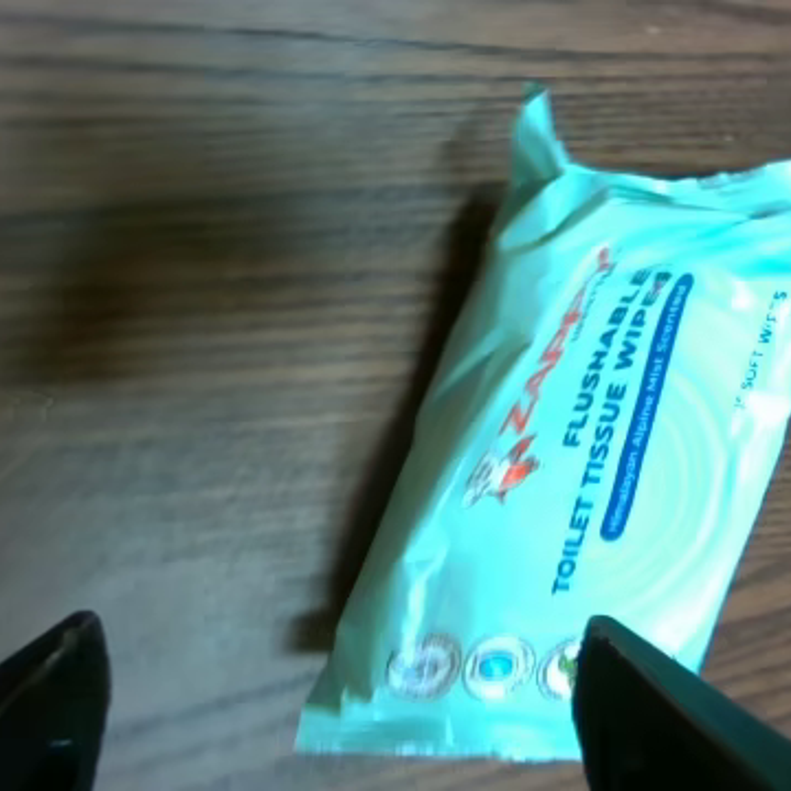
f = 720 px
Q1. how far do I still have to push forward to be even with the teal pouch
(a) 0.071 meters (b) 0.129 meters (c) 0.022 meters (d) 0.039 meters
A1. d

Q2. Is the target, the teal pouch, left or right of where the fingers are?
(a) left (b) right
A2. b

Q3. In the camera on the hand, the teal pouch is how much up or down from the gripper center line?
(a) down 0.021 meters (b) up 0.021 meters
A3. b

